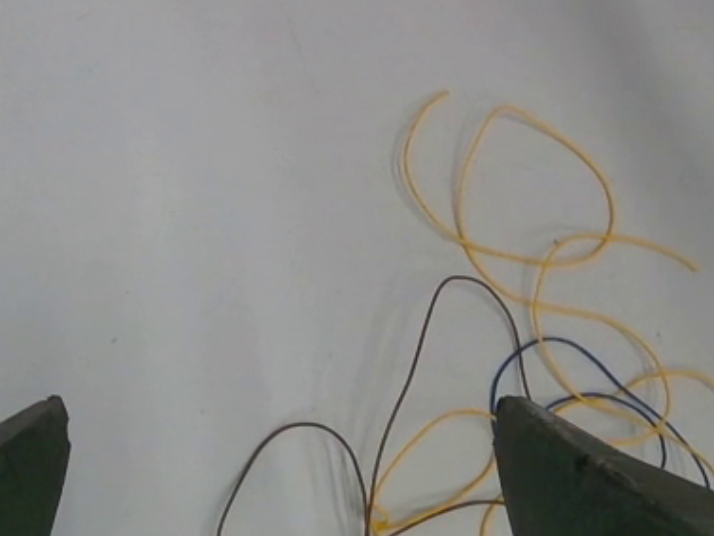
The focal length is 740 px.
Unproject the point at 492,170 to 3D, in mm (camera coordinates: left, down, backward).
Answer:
(-79, -57, -450)

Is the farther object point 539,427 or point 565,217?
point 565,217

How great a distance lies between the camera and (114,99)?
1.307ft

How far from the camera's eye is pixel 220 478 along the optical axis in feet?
1.145

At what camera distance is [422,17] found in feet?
1.550

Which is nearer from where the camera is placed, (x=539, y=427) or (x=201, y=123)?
(x=539, y=427)

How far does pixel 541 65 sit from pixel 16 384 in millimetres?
364

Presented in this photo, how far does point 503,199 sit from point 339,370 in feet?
0.481

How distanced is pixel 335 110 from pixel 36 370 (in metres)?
0.219

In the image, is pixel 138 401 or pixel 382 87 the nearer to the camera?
pixel 138 401

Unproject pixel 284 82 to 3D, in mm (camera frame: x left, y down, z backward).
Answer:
(43, -106, -431)

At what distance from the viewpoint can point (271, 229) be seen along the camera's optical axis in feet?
1.308

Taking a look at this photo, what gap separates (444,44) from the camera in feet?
1.544

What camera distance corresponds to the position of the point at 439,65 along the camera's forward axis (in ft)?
1.522

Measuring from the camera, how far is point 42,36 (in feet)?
1.307

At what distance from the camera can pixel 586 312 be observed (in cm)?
43.5

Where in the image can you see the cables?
(509,338)

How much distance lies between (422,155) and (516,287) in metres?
0.094
